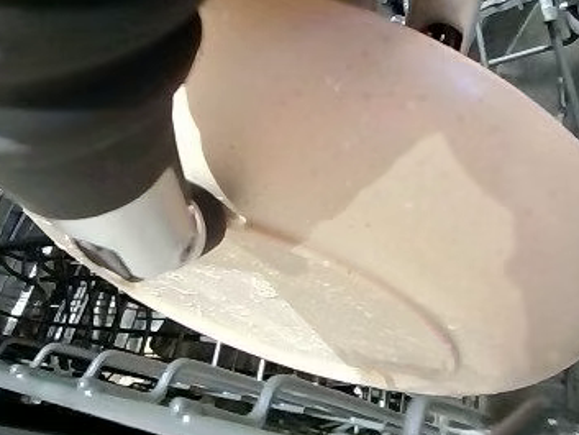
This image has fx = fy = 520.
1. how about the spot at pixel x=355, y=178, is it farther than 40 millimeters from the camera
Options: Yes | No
Yes
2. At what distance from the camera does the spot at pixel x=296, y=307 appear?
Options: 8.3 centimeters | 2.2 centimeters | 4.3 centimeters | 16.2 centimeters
16.2 centimeters
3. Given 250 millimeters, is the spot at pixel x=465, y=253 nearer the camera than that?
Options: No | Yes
Yes
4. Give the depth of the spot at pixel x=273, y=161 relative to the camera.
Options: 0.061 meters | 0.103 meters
0.103 meters
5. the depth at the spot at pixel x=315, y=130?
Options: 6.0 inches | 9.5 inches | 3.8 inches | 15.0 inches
3.8 inches
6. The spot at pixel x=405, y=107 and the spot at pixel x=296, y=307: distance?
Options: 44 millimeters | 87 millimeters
87 millimeters
